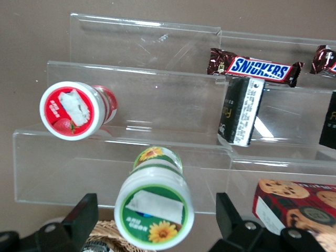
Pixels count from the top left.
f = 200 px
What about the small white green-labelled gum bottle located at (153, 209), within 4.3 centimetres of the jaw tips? yes
